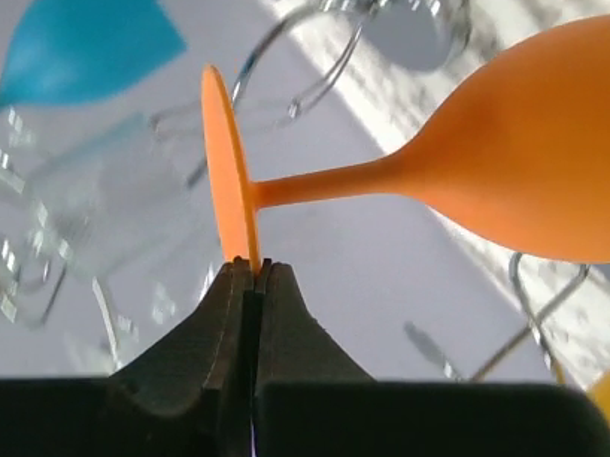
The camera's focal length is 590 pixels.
Is the surface at (228, 341) at less than 150 millimeters from the camera? Answer yes or no.
yes
How far does the surface at (518, 105) lie from the point of view of this shot?
approximately 142 millimeters
If I'm looking through this camera, how far away is the surface at (231, 17)?
approximately 739 millimeters
From this vantage point, how far off is the surface at (400, 184)?
approximately 152 millimeters
The surface at (400, 184) and the surface at (518, 105): distance?
approximately 34 millimeters
